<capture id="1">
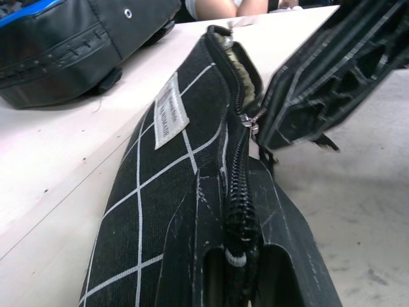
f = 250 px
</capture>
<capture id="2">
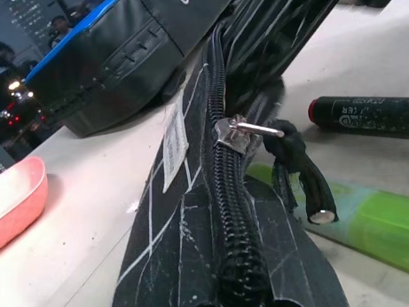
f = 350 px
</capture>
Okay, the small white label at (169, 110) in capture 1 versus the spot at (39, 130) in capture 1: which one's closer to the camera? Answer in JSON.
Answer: {"result": "small white label at (169, 110) in capture 1"}
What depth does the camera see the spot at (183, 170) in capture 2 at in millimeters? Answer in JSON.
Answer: {"result_mm": 116}
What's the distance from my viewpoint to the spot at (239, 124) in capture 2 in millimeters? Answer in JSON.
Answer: {"result_mm": 94}
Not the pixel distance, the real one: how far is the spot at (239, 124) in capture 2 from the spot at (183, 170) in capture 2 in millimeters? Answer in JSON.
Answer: {"result_mm": 30}
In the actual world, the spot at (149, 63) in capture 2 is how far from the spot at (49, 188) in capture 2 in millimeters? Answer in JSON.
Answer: {"result_mm": 178}
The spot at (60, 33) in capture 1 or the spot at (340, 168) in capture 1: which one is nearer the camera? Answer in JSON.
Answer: {"result": "spot at (340, 168) in capture 1"}
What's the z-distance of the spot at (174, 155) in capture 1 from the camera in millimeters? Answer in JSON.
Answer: {"result_mm": 125}
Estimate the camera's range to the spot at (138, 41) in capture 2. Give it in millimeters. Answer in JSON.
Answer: {"result_mm": 375}
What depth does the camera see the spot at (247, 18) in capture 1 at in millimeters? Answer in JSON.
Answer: {"result_mm": 607}
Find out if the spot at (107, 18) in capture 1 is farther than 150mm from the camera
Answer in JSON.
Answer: {"result": true}
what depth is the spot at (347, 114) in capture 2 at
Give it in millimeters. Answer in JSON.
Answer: {"result_mm": 197}
